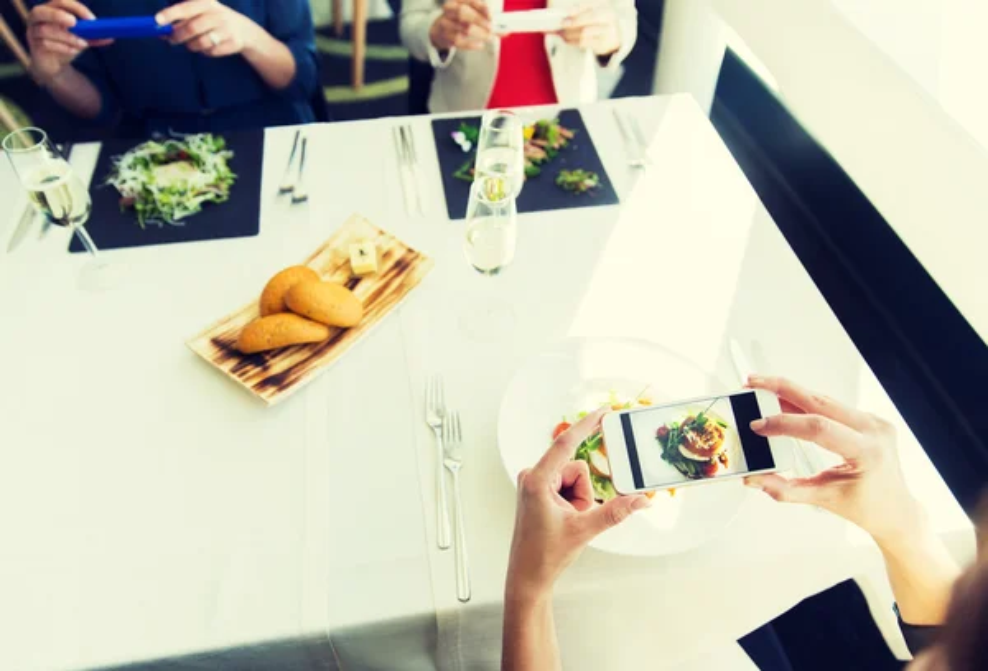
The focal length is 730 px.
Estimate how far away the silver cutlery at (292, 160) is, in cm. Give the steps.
Opposite edges: (299, 129), (282, 195)
Real size: about 11.5 cm
Size in pixels = sqrt((299 - 282)^2 + (195 - 129)^2) = 68 px
Distance = focal length * real size / size in pixels = 730 * 11.5 / 68 = 123.5 cm
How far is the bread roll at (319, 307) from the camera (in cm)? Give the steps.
Opposite edges: (288, 289), (363, 314)
Real size: about 10.8 cm
Size in pixels = sqrt((363 - 288)^2 + (314 - 289)^2) = 79 px
Distance = focal length * real size / size in pixels = 730 * 10.8 / 79 = 99.8 cm
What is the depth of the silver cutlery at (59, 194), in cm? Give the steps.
Opposite edges: (52, 152), (52, 225)
Real size: about 11.7 cm
Size in pixels = 225 - 152 = 73 px
Distance = focal length * real size / size in pixels = 730 * 11.7 / 73 = 117.0 cm
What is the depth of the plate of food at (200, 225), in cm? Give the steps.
Opposite edges: (88, 190), (261, 178)
Real size: about 28.7 cm
Size in pixels = sqrt((261 - 88)^2 + (190 - 178)^2) = 173 px
Distance = focal length * real size / size in pixels = 730 * 28.7 / 173 = 121.1 cm
